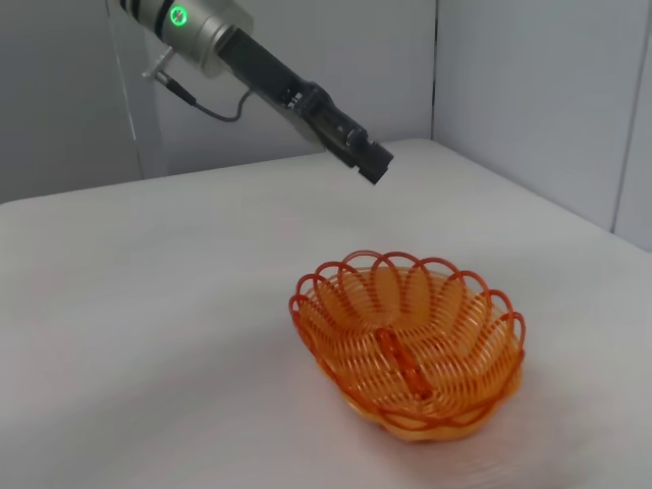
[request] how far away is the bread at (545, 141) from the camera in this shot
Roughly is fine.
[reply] not in frame
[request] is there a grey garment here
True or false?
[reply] false
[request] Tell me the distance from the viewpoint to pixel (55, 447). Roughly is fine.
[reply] 37 centimetres
